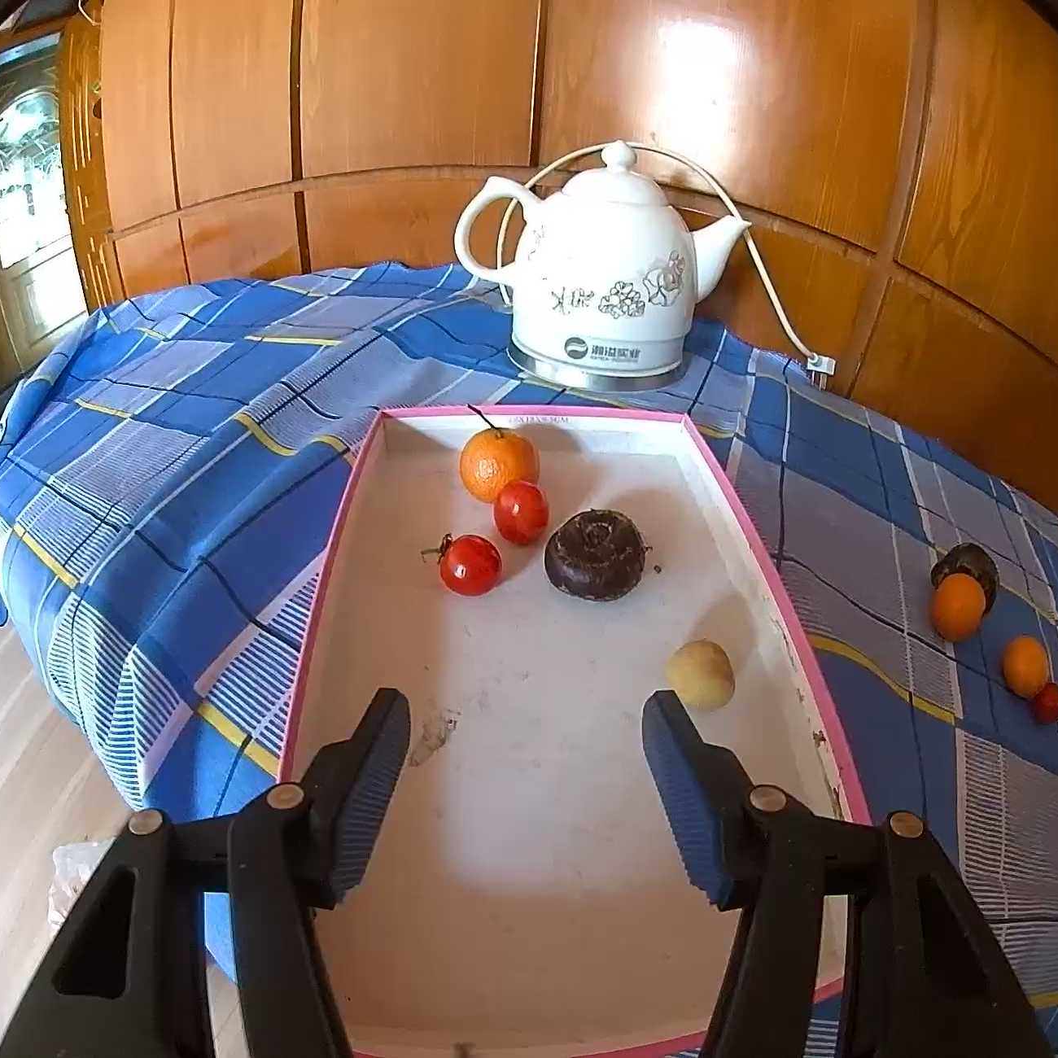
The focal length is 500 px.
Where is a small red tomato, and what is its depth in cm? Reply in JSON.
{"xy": [521, 512], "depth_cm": 22.6}
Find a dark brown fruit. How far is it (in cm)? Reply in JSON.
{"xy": [593, 560], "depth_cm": 20.5}
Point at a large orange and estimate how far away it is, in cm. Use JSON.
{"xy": [498, 456], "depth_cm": 24.1}
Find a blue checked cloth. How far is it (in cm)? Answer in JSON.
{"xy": [172, 453], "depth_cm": 29.9}
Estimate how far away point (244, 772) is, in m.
0.16
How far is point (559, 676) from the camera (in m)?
0.19
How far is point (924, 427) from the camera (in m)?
0.42
